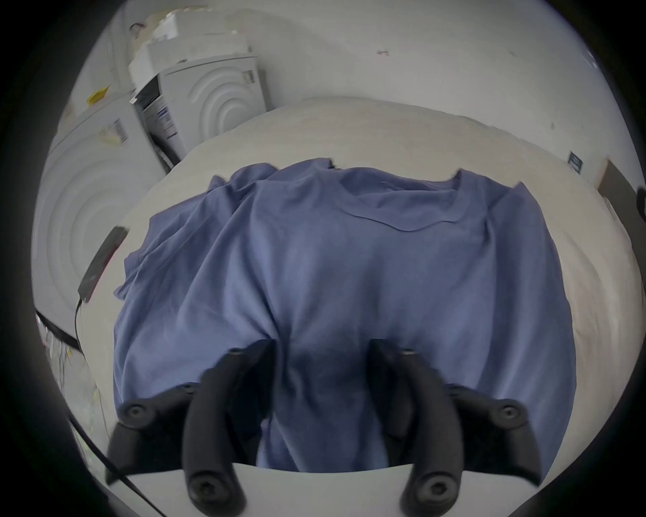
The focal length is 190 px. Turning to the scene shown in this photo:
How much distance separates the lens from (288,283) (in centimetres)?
15.9

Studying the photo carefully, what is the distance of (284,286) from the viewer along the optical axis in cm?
15.8

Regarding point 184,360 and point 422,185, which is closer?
point 184,360

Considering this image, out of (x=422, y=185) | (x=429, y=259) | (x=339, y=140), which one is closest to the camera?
(x=429, y=259)

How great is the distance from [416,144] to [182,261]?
1.389 feet

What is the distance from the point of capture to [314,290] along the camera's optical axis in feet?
0.501

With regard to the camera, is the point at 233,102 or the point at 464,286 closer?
the point at 464,286

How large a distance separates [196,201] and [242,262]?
0.143m

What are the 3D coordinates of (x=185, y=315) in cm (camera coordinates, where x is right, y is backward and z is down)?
(-13.4, -14.9, 5.4)

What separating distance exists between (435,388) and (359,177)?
0.227 meters

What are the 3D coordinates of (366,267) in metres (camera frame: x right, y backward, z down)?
(0.037, -0.163, 0.007)

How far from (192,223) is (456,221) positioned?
0.331 meters

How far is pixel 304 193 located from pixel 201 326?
0.178 m

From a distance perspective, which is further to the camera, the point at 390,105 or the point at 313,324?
the point at 390,105

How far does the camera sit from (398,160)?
0.255m

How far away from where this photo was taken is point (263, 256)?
17.7 centimetres

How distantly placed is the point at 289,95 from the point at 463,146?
961 millimetres

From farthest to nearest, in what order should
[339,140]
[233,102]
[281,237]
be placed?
[233,102] → [339,140] → [281,237]

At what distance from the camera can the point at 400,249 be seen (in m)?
0.169

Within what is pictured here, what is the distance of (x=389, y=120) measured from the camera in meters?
0.401

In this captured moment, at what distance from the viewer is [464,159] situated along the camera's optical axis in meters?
0.261

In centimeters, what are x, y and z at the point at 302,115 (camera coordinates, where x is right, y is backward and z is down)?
(-6.5, -47.2, -43.6)

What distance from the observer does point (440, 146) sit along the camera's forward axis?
0.292 m
